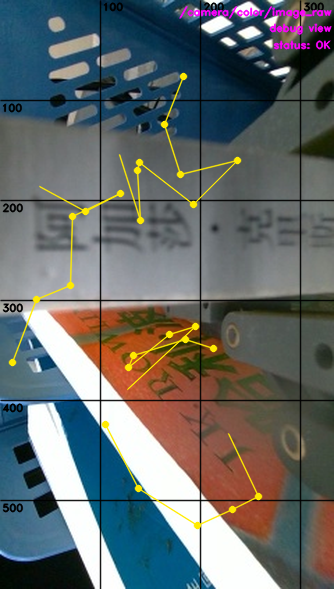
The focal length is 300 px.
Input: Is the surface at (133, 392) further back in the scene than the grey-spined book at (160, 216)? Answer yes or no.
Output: Yes.
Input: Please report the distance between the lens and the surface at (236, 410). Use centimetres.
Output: 9.1cm.
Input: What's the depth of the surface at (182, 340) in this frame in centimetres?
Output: 11.1cm.
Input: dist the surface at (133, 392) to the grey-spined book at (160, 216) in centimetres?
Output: 6.6cm.
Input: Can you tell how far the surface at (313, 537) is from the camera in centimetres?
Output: 6.0cm.
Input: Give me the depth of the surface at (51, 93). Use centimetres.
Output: 16.1cm.
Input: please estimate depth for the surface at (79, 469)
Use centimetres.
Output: 12.0cm.
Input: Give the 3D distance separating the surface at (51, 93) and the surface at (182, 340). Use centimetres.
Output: 15.1cm.
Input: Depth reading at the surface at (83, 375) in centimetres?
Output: 10.7cm.
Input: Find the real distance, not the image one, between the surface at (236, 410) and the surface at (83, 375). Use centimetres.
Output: 5.3cm.
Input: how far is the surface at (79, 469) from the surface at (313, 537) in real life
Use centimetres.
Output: 9.1cm.
